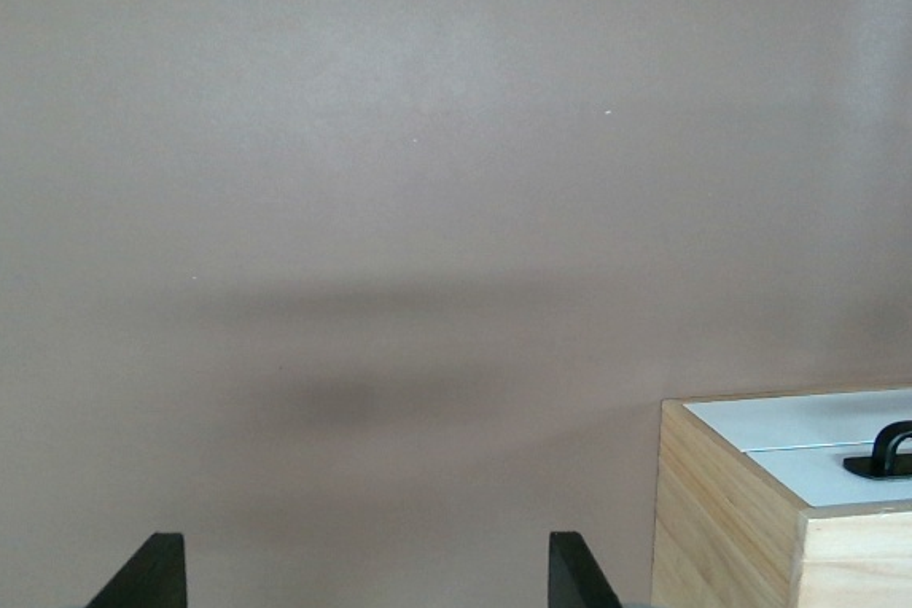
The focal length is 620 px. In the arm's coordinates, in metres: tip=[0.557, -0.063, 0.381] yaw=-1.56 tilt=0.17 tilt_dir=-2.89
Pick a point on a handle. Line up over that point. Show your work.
Handle: at (888, 454)
Going straight down, the gripper lands at: (376, 273)
Offset right in the image ≈ 0.356 m
Offset up in the image ≈ -0.110 m
Image right, in the arm's axes = (cos(yaw), sin(yaw)) = (cos(-1.56), sin(-1.56)) = (0.011, -1.000)
Image up, in the arm's axes = (-sin(yaw), cos(yaw)) = (1.000, 0.011)
Move = offset right · image right + offset up · image up = 0.356 · (0.011, -1.000) + (-0.110) · (1.000, 0.011) = (-0.106, -0.357) m
Target = tip + move = (0.557, -0.063) + (-0.106, -0.357) = (0.451, -0.420) m
Distance to move = √((-0.106)² + (-0.357)²) = 0.372 m
Lined up before moving (within 0.02 m)? 0.372 ≥ 0.02, so no
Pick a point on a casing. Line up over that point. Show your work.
Casing: at (785, 537)
Going straight down, the gripper lands at: (376, 273)
Offset right in the image ≈ 0.266 m
Offset up in the image ≈ -0.150 m
Image right, in the arm's axes = (cos(yaw), sin(yaw)) = (cos(-1.56), sin(-1.56)) = (0.011, -1.000)
Image up, in the arm's axes = (-sin(yaw), cos(yaw)) = (1.000, 0.011)
Move = offset right · image right + offset up · image up = 0.266 · (0.011, -1.000) + (-0.150) · (1.000, 0.011) = (-0.147, -0.268) m
Target = tip + move = (0.557, -0.063) + (-0.147, -0.268) = (0.410, -0.331) m
Distance to move = √((-0.147)² + (-0.268)²) = 0.306 m
Lined up before moving (within 0.02 m)? 0.306 ≥ 0.02, so no
